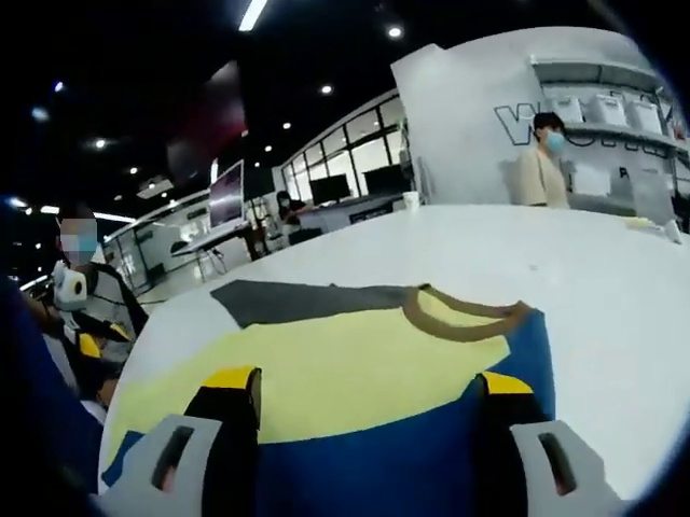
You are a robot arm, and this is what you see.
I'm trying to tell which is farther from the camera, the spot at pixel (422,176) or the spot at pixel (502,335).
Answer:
The spot at pixel (422,176)
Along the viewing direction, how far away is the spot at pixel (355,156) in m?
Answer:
4.22 m
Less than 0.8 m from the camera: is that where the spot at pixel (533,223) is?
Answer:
Yes
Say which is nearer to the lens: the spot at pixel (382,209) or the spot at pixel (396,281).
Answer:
The spot at pixel (396,281)
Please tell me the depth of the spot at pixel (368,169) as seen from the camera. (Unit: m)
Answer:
4.11 m
